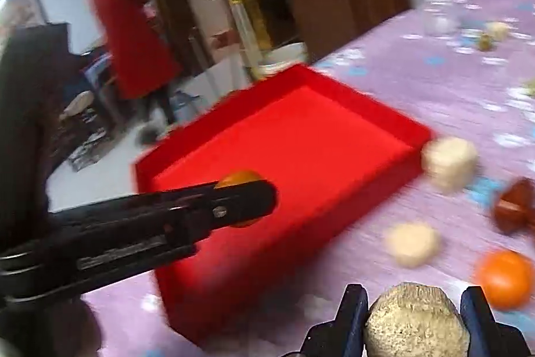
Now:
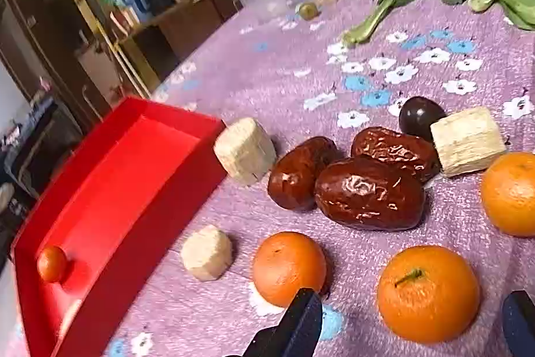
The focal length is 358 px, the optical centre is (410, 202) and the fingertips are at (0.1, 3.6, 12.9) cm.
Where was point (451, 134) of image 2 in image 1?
out of view
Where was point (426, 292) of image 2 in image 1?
out of view
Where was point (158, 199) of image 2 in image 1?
[371, 183]
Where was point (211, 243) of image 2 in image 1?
[426, 238]
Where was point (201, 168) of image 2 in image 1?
[404, 166]
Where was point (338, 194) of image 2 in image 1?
out of view
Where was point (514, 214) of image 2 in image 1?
out of view
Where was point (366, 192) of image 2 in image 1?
out of view
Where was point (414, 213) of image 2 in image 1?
out of view
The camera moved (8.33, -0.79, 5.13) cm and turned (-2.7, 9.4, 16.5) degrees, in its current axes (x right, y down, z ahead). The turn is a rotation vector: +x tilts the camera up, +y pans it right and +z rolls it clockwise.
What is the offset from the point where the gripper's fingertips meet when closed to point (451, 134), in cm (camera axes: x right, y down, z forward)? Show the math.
In image 1: out of view, so can't triangulate
Depth ≈ 16.1 cm
Right of the camera = (x - centre x) × depth / focal length = (451 - 410) × 16.1 / 358 = 1.8 cm
Down from the camera = (y - centre y) × depth / focal length = (134 - 202) × 16.1 / 358 = -3.1 cm
From the fingertips = (right, down, depth) - fingertips = (1.8, -3.1, 16.1) - (0.1, 3.6, 12.9) = (1.7, -6.7, 3.2) cm
Is that point where the fingertips would close? no
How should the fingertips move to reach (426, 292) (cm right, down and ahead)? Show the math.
In image 1: out of view, so can't triangulate
Depth ≈ 11.3 cm
Right of the camera = (x - centre x) × depth / focal length = (426 - 410) × 11.3 / 358 = 0.5 cm
Down from the camera = (y - centre y) × depth / focal length = (292 - 202) × 11.3 / 358 = 2.8 cm
From the fingertips = (right, down, depth) - fingertips = (0.5, 2.8, 11.3) - (0.1, 3.6, 12.9) = (0.4, -0.8, -1.6) cm
Is that point where the fingertips would close? maybe
